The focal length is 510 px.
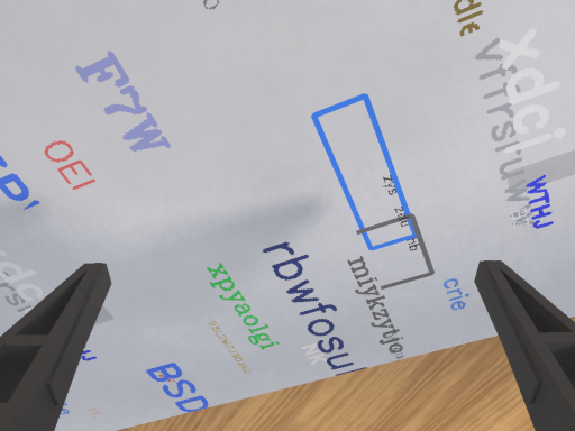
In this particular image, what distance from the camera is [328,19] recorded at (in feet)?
0.413

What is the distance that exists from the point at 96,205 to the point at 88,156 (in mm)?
18

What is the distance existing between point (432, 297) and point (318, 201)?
58 millimetres

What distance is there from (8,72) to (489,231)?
0.483ft

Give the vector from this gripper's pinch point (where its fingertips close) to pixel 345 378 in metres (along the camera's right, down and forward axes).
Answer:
(0.022, 0.054, 0.098)

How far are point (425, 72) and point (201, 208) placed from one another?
0.251 feet

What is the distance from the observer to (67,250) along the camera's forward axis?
0.171m

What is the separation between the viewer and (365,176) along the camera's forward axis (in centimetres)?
15.2

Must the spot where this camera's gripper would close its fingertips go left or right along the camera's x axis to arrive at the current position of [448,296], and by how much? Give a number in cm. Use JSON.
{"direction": "right", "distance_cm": 5.5}

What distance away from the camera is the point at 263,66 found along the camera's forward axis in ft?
0.437

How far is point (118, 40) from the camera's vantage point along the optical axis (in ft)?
0.427

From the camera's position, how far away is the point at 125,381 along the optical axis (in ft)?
0.690

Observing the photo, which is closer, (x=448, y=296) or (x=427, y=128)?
(x=427, y=128)

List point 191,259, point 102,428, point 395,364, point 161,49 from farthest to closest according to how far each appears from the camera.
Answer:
point 102,428
point 395,364
point 191,259
point 161,49

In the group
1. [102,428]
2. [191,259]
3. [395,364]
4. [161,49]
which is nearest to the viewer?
[161,49]

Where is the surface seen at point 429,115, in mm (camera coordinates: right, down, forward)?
(39, -28, 140)

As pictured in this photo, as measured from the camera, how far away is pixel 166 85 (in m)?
0.137

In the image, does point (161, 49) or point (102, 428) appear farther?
point (102, 428)

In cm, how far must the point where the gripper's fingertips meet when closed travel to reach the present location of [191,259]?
7.1

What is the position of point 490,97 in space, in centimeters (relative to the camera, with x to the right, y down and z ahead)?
(5.4, -3.2, 13.7)

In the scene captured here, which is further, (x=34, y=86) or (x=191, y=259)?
(x=191, y=259)

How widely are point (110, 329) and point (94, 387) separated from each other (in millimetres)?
38

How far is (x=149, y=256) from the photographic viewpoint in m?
0.171

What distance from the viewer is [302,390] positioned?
0.694ft

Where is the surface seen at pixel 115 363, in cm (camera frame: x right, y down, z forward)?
(-6.9, 5.9, 20.4)

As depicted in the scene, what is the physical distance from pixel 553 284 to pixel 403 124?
0.083 metres

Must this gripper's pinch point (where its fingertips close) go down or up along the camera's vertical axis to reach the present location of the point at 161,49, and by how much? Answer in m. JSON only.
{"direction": "up", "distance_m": 0.055}
